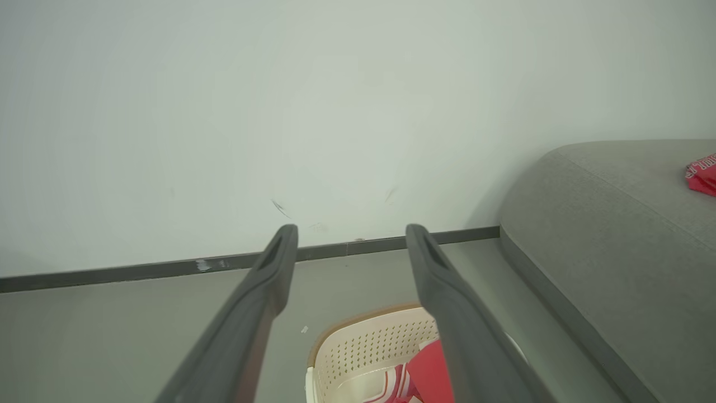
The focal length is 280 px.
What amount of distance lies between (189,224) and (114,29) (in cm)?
36.9

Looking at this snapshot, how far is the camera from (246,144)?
1.678ft

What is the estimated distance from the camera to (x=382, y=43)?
0.457 metres

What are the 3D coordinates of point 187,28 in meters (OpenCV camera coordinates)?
(-0.247, -0.243, 0.391)

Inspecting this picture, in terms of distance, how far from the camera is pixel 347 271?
0.697m

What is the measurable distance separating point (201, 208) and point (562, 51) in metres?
0.790

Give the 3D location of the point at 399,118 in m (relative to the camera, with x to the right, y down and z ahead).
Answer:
(0.086, -0.150, 0.543)

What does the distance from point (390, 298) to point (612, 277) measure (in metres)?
0.412

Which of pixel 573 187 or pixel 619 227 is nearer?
pixel 619 227

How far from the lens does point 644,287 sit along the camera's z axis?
0.392 metres

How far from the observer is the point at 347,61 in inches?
18.18

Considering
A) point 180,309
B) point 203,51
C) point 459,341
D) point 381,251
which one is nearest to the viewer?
point 459,341

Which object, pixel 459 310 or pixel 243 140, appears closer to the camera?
pixel 459 310

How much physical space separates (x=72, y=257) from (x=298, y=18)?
69.1 centimetres

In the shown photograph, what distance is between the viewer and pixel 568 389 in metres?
0.493

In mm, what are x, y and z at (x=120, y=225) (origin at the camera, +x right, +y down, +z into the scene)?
(-489, 64, 556)

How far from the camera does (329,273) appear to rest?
688mm

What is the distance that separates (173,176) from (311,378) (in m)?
0.433

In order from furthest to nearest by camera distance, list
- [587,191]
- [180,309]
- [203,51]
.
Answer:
[180,309] → [587,191] → [203,51]

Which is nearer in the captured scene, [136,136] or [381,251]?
[136,136]

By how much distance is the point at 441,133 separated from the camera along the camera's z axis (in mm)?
580

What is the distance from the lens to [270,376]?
488mm

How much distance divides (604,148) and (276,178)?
66.6cm
